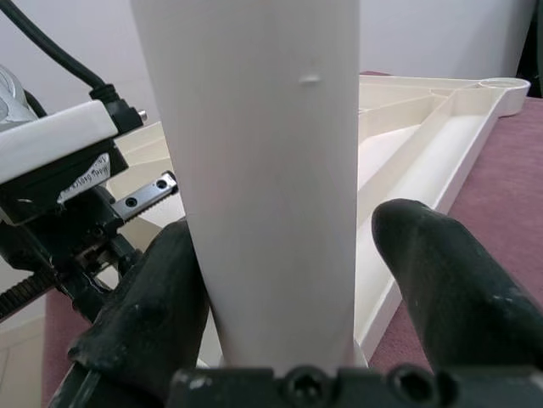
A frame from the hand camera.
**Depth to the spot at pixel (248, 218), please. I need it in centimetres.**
6.3 cm

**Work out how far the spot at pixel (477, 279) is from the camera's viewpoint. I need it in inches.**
2.4 in

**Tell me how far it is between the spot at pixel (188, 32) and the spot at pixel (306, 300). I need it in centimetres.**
5.5 cm

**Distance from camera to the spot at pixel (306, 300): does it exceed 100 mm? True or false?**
false

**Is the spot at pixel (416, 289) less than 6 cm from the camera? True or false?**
false

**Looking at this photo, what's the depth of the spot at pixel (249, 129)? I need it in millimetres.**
57 mm

